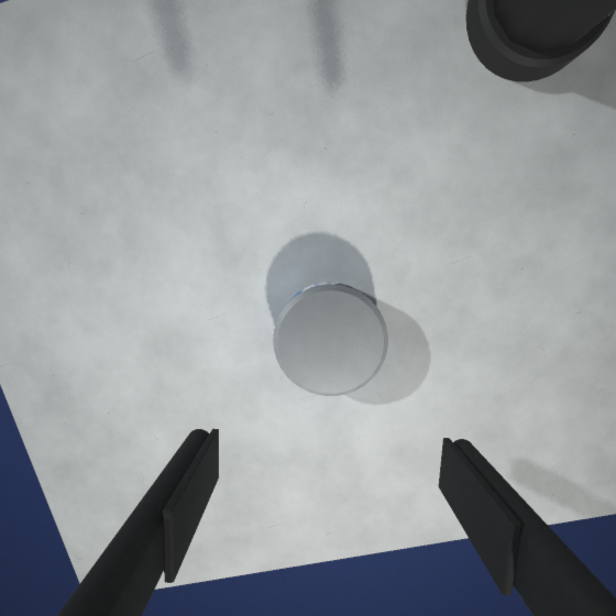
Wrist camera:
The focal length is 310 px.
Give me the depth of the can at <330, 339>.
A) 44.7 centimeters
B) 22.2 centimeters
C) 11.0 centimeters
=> B)
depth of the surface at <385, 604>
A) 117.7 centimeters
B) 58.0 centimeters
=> A)
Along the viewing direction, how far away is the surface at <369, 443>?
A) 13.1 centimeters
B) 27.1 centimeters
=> B)
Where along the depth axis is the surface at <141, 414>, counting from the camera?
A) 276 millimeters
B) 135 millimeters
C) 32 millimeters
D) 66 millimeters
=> A)
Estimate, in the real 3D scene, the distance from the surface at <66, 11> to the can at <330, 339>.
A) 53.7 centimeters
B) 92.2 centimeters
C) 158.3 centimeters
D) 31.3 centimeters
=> D)
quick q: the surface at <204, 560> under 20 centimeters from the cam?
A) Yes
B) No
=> B)
